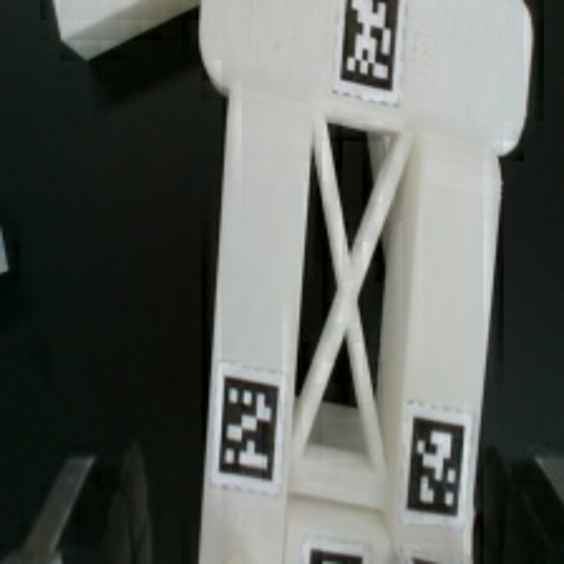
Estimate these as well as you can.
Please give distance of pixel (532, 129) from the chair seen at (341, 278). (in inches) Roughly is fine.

Somewhere around 7 inches.

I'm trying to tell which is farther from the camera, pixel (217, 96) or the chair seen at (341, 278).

Pixel (217, 96) is farther.

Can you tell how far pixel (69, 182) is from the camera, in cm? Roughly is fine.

Somewhere near 23 centimetres.

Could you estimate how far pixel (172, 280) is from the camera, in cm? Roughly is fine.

I'd say 24 centimetres.

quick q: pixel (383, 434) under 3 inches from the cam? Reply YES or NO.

NO.

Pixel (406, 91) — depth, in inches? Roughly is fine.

I'd estimate 6 inches.

